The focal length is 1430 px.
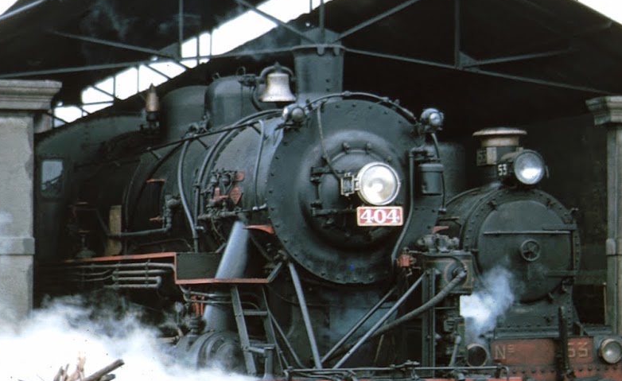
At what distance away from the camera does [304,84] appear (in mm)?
13358

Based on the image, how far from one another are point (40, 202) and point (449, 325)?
6674 millimetres

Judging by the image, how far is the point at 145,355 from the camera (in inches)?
486

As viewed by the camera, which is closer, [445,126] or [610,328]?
[610,328]

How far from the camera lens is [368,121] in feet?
39.1

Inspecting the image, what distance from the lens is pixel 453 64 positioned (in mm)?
16660

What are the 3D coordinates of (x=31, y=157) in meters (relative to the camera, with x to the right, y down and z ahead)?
(-2.85, -0.34, 14.43)

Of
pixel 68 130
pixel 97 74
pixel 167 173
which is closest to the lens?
pixel 167 173

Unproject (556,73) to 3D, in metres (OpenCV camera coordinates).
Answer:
(2.90, -1.38, 17.12)

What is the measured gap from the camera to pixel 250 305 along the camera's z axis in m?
11.7

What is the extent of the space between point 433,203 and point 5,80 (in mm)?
4812

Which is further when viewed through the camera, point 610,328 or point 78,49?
point 78,49

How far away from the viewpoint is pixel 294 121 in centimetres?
1149

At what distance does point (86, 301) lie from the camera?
48.7 feet

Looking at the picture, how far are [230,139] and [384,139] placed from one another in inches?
58.9

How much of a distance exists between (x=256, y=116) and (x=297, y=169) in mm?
1187

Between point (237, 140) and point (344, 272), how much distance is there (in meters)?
1.61

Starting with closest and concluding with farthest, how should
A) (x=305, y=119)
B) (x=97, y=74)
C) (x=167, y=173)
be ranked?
1. (x=305, y=119)
2. (x=167, y=173)
3. (x=97, y=74)

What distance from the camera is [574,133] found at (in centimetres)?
1667

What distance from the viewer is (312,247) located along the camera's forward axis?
1157cm

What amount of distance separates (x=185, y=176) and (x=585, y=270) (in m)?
5.30

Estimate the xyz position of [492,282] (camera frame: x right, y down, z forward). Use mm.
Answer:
(1710, 871, 13555)
